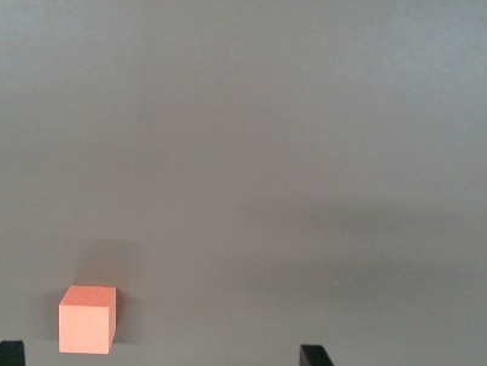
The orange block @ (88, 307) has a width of 6.6 cm.
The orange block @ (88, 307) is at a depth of 56.0 cm.
